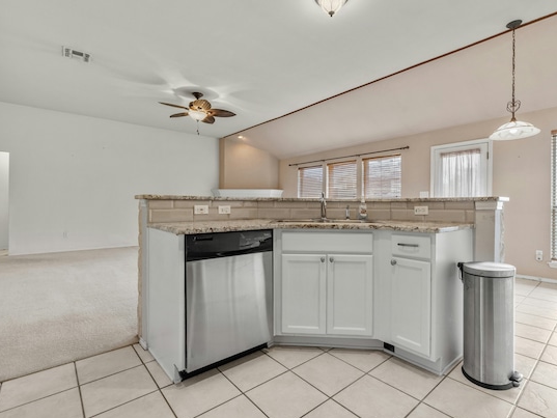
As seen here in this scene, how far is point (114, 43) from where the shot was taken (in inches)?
134

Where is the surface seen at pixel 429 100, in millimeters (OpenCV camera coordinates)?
(2395, -1716, 4418)

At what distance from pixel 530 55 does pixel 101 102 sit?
6547mm

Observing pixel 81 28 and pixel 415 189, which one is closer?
pixel 81 28

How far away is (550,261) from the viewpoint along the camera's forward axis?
12.5 ft

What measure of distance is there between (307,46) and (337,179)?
4.27 meters

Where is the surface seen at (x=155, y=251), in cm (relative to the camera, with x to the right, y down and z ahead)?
(-81, 28, 198)

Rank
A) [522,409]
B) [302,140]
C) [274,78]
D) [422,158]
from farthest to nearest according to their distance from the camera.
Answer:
[302,140], [422,158], [274,78], [522,409]

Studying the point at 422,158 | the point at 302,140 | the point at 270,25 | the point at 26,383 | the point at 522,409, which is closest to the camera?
the point at 522,409

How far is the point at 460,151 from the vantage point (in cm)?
478

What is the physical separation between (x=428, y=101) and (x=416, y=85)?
39 centimetres

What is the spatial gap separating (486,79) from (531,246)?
2.43 m

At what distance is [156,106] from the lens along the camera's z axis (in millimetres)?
5639

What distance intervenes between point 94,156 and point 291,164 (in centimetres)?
477

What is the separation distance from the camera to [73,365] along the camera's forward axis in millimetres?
1971

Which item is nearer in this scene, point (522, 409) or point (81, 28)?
point (522, 409)

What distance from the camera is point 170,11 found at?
281cm

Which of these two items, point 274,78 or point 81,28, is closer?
point 81,28

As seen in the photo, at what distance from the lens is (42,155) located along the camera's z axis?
5.96 metres

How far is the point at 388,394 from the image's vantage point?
1.57 metres

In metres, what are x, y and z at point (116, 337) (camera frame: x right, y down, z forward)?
(-1.24, 1.00, 2.34)

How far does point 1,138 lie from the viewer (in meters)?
5.61

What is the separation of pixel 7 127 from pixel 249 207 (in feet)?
19.1
